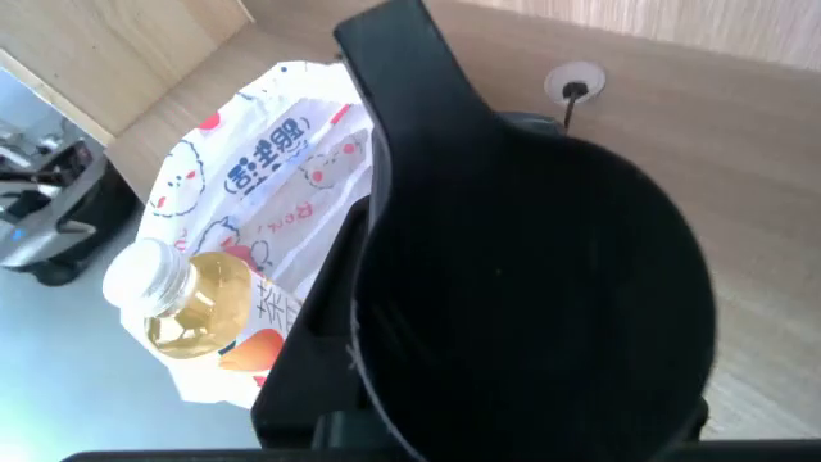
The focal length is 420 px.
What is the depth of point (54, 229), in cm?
150.5
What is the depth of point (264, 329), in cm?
26.1
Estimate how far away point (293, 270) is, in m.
0.401
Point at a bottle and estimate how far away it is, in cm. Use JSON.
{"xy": [212, 307], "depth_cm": 23.5}
